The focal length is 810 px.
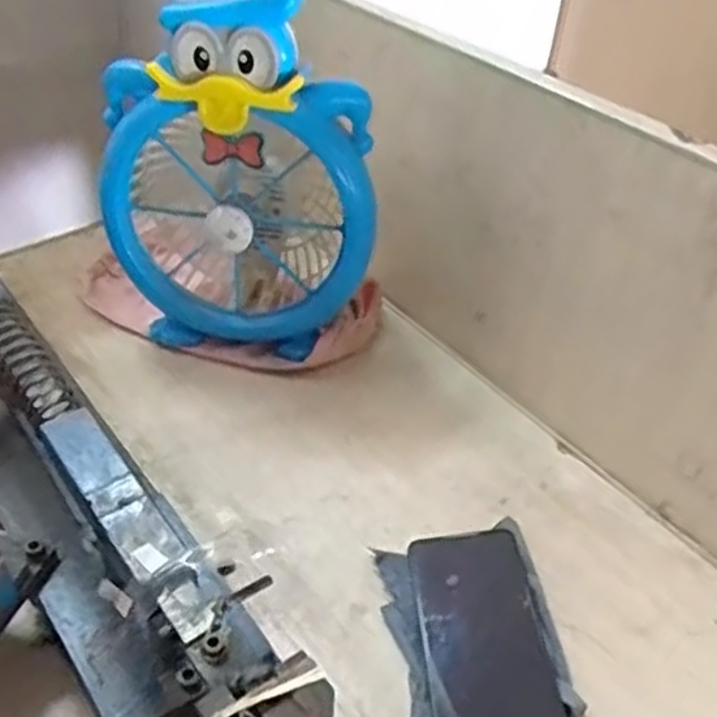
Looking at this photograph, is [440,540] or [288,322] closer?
[440,540]

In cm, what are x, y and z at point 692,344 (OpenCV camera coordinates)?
(22.9, -1.0, 56.3)

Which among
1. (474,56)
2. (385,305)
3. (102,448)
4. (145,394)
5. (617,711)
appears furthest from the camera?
(385,305)

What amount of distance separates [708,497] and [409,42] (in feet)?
1.423

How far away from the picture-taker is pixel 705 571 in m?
0.587

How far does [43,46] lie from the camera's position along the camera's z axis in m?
1.081

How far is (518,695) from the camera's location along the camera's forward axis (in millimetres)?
482

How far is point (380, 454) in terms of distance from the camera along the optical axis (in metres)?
0.674

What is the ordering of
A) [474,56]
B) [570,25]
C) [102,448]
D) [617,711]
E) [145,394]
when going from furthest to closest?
[570,25], [145,394], [474,56], [617,711], [102,448]

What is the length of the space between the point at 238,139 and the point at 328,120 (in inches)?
2.82

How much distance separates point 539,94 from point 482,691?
1.356 feet

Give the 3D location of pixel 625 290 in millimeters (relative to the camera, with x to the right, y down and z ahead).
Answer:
(194, -49, 599)

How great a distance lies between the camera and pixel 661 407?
0.609 metres

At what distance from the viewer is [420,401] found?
2.354 ft

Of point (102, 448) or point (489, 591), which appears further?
point (489, 591)

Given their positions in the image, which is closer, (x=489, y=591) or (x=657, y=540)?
(x=489, y=591)

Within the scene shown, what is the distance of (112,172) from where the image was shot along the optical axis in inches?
25.77

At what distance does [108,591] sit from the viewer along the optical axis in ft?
1.263

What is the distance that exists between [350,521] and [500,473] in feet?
0.432

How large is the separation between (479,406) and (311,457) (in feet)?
0.504

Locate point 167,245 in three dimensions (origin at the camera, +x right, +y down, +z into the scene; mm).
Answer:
(-188, -111, 801)

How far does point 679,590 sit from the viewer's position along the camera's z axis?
576mm

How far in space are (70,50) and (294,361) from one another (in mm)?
651
